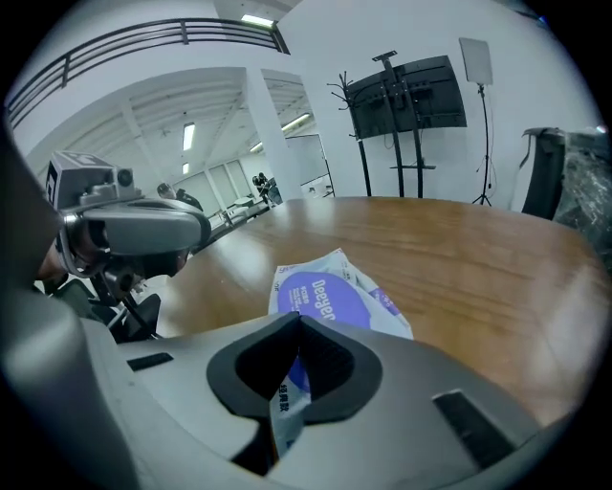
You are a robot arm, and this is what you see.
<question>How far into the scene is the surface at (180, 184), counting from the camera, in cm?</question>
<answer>396.1</answer>
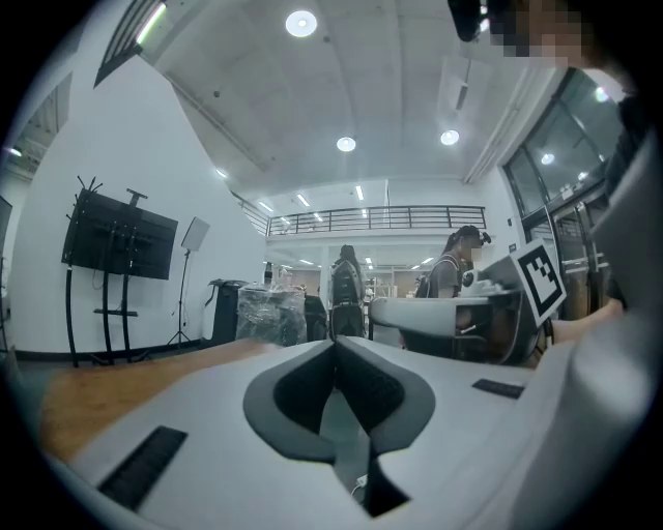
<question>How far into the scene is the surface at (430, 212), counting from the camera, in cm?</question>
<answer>451.9</answer>
